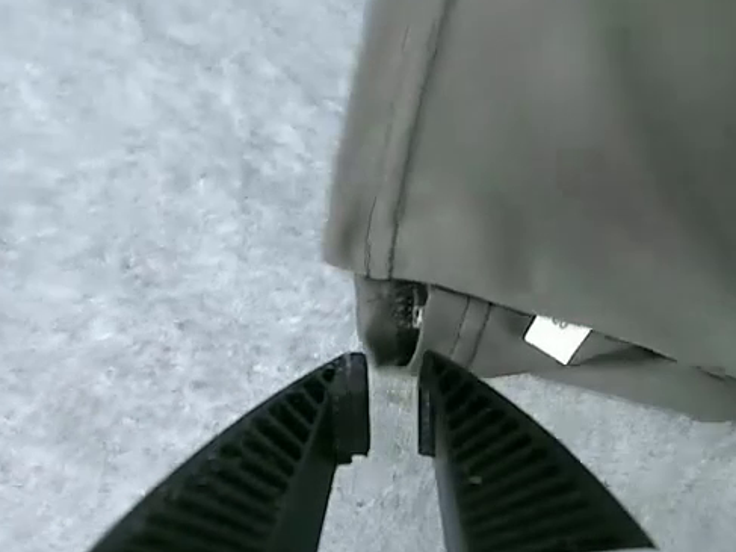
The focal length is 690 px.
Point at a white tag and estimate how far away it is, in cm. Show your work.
Pixel: (556, 338)
Edge pixels: (545, 353), (564, 322)
Size in pixels = sqrt((564 - 545)^2 + (353 - 322)^2) = 36 px
Actual size ≈ 1.1 cm
Depth = focal length * actual size / size in pixels = 690 * 1.1 / 36 = 21.1 cm
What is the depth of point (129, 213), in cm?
18.9
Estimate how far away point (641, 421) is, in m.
0.221
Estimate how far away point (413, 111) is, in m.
0.178
